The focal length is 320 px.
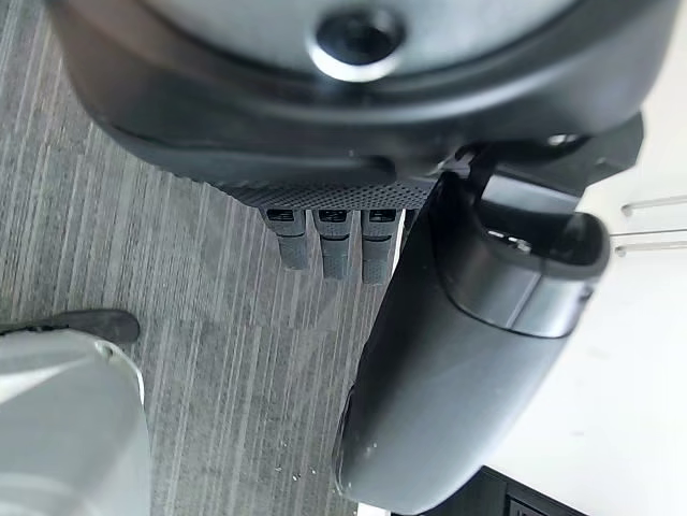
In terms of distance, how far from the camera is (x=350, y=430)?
8.2 cm

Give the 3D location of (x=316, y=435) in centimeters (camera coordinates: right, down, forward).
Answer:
(-9.5, 35.4, 69.8)

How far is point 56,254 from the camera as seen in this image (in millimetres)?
444

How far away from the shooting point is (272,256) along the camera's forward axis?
2.026 feet

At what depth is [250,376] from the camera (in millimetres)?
607

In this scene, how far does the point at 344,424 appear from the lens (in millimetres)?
90

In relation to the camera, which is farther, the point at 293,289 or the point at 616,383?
the point at 293,289

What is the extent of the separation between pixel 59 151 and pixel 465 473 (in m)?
0.61

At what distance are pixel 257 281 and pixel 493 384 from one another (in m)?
0.58

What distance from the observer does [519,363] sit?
2.38 inches

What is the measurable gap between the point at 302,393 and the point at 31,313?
0.45 m

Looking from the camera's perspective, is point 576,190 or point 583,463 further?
point 583,463

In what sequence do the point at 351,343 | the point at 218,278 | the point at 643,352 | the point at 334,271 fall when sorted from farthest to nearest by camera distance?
the point at 351,343 > the point at 218,278 > the point at 643,352 > the point at 334,271

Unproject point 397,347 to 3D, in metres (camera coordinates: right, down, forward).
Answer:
(0.008, 0.016, 0.067)

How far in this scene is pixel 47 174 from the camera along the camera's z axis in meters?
0.43

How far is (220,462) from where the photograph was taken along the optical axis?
583 millimetres

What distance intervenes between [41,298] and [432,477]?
577 millimetres

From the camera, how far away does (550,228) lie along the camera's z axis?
0.06m

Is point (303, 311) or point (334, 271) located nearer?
point (334, 271)

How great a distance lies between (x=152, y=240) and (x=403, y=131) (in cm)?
56.4

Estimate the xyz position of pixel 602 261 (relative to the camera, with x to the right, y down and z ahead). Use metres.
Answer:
(0.042, -0.002, 0.056)

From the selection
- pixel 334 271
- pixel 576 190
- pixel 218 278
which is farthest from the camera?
pixel 218 278
